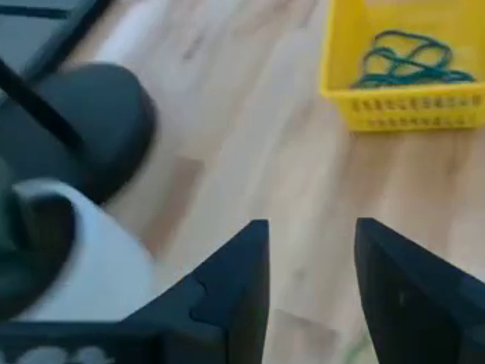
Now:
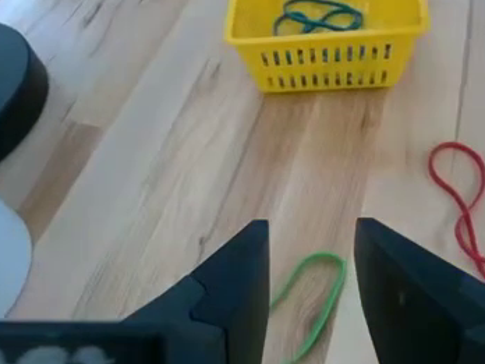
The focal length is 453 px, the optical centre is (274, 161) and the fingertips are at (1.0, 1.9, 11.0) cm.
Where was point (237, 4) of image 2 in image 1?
[330, 54]
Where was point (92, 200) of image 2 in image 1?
[201, 232]
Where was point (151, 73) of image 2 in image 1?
[247, 108]
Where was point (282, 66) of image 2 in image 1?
[371, 111]
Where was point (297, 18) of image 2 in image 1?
[386, 54]
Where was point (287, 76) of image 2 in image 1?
[376, 119]
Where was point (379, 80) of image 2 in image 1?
[468, 121]
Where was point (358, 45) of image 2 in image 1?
[447, 96]
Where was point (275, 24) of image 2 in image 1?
[363, 59]
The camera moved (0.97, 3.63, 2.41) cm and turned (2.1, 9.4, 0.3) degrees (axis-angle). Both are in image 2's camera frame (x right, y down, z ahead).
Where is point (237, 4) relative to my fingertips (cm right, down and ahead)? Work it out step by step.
In image 1: (330, 54)
Lens distortion: small
Without the rotation = (330, 54) rotated by (-2.1, -9.4, -0.3) degrees = (255, 72)
Shift in y = 72 - 4 = 68 px
Pixels from centre = 72 - 161 = -89 px
Depth = (focal length * move down - pixels from centre * move ahead) / shift = (453 * 3.63 - (-89) * 2.41) / 68 = (1644.39 - (-214.49)) / 68 = 1858.88 / 68 = 27.3 cm
Right of the camera = (x - centre x) * depth / focal length = (237 - 274) * 27.3 / 453 = -2.2 cm
Down from the camera = (y - centre y) * depth / focal length = (4 - 161) * 27.3 / 453 = -9.5 cm
Offset = (right, down, depth) - fingertips = (-2.2, -9.5, 27.3) - (1.0, 1.9, 11.0) = (-3.2, -11.4, 16.3) cm
Between the fingers? no
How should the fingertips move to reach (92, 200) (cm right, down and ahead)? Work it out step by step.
In image 1: (201, 232)
Lens distortion: small
Without the rotation = (201, 232) rotated by (-2.1, -9.4, -0.3) degrees = (122, 253)
Shift in y = 253 - 200 = 53 px
Pixels from centre = 253 - 161 = 92 px
Depth = (focal length * move down - pixels from centre * move ahead) / shift = (453 * 3.63 - 92 * 2.41) / 53 = (1644.39 - 221.72) / 53 = 1422.67 / 53 = 26.8 cm
Right of the camera = (x - centre x) * depth / focal length = (92 - 274) * 26.8 / 453 = -10.8 cm
Down from the camera = (y - centre y) * depth / focal length = (200 - 161) * 26.8 / 453 = 2.3 cm
Offset = (right, down, depth) - fingertips = (-10.8, 2.3, 26.8) - (1.0, 1.9, 11.0) = (-11.8, 0.4, 15.8) cm
Between the fingers? no
